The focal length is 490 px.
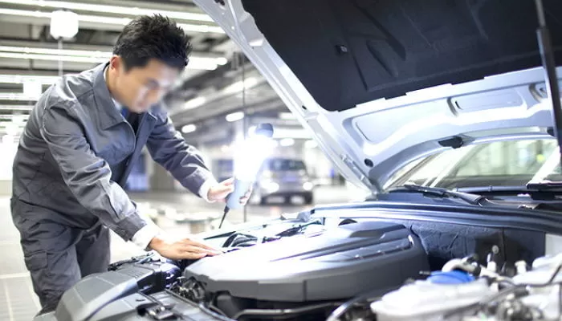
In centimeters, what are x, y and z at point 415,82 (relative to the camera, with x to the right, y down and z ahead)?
(45, -26, 165)

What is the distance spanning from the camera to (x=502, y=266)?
1.28m

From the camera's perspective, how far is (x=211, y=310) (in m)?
1.20

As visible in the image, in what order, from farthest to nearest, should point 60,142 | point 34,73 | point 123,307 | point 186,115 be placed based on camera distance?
point 186,115 → point 34,73 → point 60,142 → point 123,307

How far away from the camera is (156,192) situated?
15.3 meters

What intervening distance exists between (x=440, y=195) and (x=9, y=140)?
8.50 feet

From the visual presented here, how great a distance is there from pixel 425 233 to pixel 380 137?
0.66 metres

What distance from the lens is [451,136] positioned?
1.90 metres

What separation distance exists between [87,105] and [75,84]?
0.12 meters

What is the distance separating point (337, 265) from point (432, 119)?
2.87 ft

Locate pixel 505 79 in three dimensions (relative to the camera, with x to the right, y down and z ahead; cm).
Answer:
(66, -24, 145)

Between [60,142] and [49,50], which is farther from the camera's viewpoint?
[49,50]

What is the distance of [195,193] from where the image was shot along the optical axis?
220cm

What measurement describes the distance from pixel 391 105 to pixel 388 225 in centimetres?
50

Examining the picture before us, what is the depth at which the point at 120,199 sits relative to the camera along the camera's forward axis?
1.54m

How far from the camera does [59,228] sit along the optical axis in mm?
1908

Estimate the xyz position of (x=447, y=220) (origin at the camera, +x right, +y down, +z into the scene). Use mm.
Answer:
(505, 181, 1498)

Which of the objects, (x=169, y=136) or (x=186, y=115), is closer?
(x=169, y=136)

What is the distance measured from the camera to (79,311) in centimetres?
126

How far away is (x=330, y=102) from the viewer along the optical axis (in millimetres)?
1977

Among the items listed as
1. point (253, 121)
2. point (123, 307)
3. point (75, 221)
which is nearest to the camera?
point (123, 307)

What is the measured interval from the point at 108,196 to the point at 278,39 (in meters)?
0.80

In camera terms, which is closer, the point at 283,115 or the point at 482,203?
the point at 482,203
